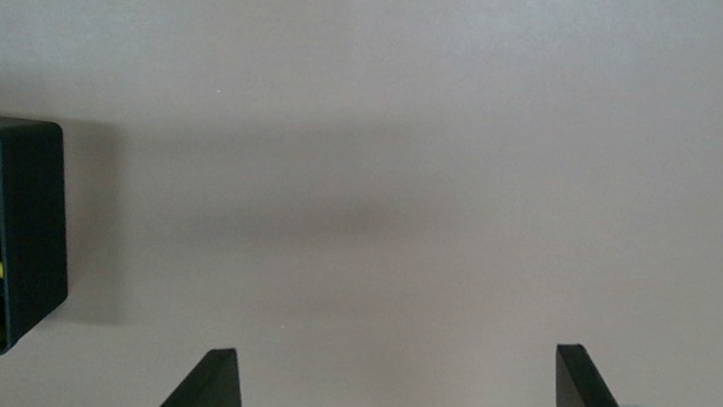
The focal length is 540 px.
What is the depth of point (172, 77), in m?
0.600
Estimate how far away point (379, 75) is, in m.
0.594
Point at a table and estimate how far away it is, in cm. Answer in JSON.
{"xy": [397, 396], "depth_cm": 66.9}
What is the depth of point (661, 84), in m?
0.588
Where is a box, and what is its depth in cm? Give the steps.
Location: (24, 227)
Endpoints: (26, 119), (26, 333)
Apparent size = 333 − 119 = 214 px
Actual size ≈ 22.9 cm
Distance = focal length × actual size / apparent size = 540 × 22.9 / 214 = 57.8 cm
